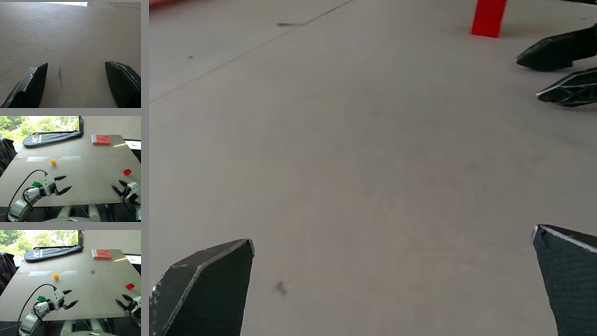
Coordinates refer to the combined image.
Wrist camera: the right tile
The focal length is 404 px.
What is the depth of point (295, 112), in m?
0.298
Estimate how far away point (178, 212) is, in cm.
22.1
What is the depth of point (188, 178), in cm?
24.3
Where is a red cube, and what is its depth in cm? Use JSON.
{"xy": [490, 11], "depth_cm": 41.4}
